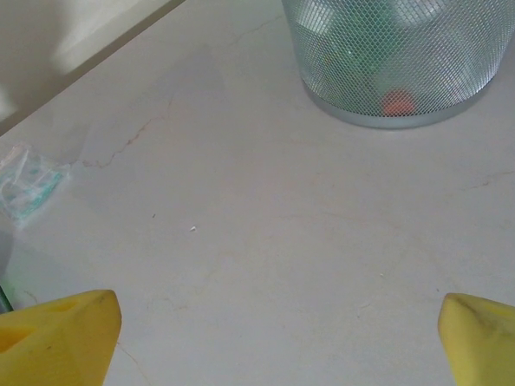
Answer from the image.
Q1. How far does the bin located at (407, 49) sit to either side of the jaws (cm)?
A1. 10.0 centimetres right.

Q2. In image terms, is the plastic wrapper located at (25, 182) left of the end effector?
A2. Yes.

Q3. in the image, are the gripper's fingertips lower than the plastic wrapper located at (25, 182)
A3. Yes.

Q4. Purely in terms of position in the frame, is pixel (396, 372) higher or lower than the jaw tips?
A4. Lower.

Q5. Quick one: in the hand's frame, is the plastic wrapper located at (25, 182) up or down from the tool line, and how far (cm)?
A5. 10.4 centimetres down.

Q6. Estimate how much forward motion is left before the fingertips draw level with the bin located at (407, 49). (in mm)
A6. 218 millimetres.

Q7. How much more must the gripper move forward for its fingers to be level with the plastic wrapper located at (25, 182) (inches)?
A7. 11.5 inches.

